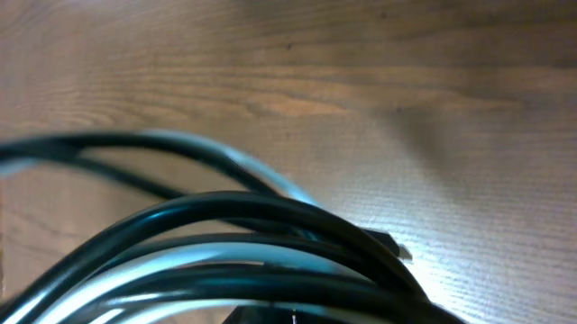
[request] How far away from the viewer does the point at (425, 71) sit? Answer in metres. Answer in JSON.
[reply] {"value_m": 0.199}
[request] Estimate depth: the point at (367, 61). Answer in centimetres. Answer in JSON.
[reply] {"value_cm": 22.0}
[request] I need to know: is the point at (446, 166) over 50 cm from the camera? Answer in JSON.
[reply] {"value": false}
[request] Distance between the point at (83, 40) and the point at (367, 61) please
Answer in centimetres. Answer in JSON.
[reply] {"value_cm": 45.3}
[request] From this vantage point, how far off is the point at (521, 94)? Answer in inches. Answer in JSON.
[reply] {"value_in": 6.8}
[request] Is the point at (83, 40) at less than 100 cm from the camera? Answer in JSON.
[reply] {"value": true}
